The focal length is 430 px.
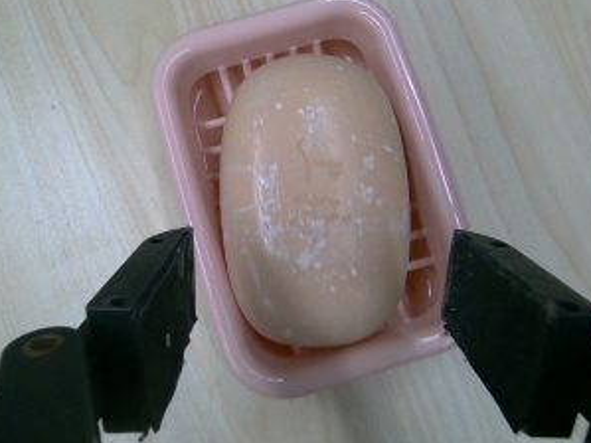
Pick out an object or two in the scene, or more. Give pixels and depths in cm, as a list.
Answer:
- soap (315, 196): 12.4 cm

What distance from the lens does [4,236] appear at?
0.532ft

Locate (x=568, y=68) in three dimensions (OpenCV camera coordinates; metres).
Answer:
(0.112, -0.063, 0.180)

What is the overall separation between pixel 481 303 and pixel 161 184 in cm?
12.5

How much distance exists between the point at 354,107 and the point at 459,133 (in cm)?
6.7

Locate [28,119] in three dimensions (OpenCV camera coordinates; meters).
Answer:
(-0.107, -0.041, 0.168)

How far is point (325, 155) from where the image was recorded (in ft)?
0.413

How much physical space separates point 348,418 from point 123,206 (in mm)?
118

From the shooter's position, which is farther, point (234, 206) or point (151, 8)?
point (151, 8)

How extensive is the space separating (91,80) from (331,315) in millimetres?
134

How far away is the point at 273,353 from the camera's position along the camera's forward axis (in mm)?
133

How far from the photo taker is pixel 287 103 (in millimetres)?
129

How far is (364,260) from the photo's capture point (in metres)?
0.124

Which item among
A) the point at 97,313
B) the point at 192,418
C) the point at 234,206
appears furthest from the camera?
the point at 192,418

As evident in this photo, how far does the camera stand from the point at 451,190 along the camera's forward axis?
139 millimetres

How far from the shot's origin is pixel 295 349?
13.5cm

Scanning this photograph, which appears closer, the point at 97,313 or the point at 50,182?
the point at 97,313

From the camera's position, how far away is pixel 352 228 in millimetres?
124
